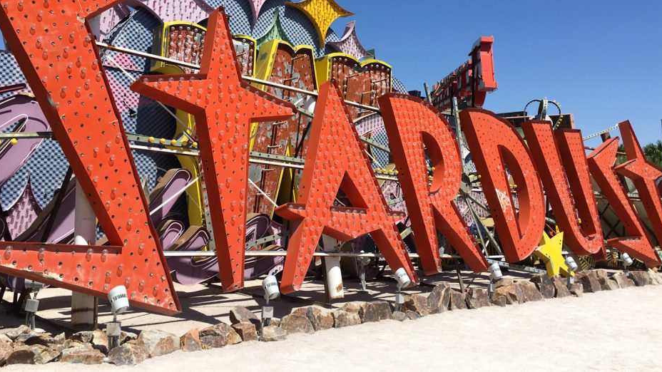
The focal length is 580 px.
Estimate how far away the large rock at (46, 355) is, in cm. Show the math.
Opposite edges: (31, 350), (61, 350)
Real span ≈ 32.8 cm
Span in pixels = 61 − 31 = 30 px
Distance = focal length × real span ÷ span in pixels = 580 × 32.8 ÷ 30 = 634.1 cm
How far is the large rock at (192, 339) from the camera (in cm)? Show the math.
Opposite edges: (191, 329), (196, 350)
Real span ≈ 27.9 cm
Span in pixels = √((196 − 191)² + (350 − 329)²) = 22 px
Distance = focal length × real span ÷ span in pixels = 580 × 27.9 ÷ 22 = 735.5 cm
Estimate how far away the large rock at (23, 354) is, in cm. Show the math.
Opposite edges: (6, 360), (35, 360)
Real span ≈ 32.6 cm
Span in pixels = 35 − 6 = 29 px
Distance = focal length × real span ÷ span in pixels = 580 × 32.6 ÷ 29 = 652.0 cm
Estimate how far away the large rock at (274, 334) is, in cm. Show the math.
Opposite edges: (261, 336), (285, 333)
Real span ≈ 34.4 cm
Span in pixels = √((285 − 261)² + (336 − 333)²) = 24 px
Distance = focal length × real span ÷ span in pixels = 580 × 34.4 ÷ 24 = 831.3 cm
